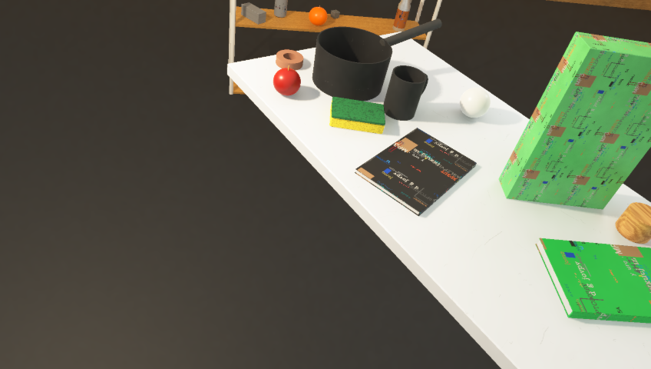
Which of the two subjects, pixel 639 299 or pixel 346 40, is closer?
pixel 639 299

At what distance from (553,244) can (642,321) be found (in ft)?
0.549

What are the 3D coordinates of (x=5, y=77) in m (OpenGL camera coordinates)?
(-1.315, 0.441, -2.016)

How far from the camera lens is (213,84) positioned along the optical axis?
7.258 ft

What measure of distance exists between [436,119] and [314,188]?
79.6 centimetres

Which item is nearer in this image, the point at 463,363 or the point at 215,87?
the point at 463,363

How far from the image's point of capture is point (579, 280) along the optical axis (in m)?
0.773

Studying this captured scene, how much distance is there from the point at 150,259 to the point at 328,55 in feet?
2.773

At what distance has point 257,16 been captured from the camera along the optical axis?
6.489ft

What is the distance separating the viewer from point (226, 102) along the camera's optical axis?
2128mm

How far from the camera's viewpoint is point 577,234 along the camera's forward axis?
876 millimetres

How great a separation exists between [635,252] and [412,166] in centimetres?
40.6

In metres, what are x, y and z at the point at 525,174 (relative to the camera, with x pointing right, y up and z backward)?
(0.358, 0.019, -0.878)

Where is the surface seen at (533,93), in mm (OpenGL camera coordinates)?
(1119, 489, -2633)

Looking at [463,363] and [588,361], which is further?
[463,363]

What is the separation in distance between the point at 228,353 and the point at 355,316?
0.378 m

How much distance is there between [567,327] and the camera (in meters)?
0.721

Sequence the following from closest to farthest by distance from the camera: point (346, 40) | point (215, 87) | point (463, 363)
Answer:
1. point (346, 40)
2. point (463, 363)
3. point (215, 87)

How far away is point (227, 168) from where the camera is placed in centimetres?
181.7

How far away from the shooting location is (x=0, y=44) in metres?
2.184

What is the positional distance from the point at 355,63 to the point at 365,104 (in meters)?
0.086

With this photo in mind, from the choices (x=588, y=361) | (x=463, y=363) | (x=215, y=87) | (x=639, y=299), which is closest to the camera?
(x=588, y=361)

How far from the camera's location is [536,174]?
0.879 m
